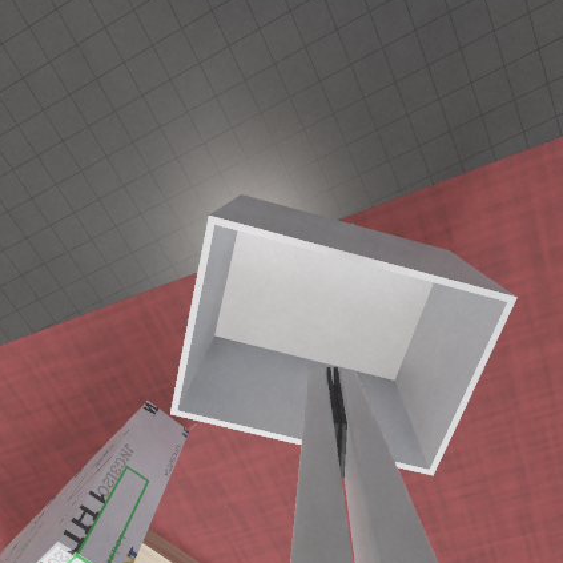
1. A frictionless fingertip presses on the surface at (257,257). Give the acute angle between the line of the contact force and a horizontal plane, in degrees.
90
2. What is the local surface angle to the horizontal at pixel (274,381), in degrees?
90
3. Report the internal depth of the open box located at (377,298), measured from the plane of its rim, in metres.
0.07
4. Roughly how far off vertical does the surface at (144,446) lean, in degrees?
0
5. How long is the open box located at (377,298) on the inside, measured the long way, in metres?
0.10
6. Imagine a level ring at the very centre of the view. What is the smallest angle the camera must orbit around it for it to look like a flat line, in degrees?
72
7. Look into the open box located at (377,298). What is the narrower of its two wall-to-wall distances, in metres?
0.08
